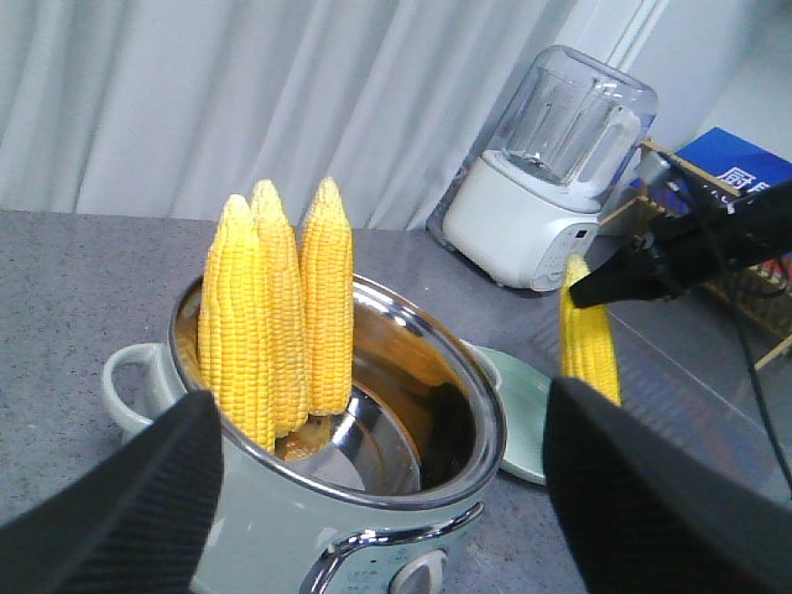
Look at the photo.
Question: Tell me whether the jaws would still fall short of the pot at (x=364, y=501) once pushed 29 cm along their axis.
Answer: nope

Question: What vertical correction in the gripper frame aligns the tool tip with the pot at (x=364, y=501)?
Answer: down: 15.9 cm

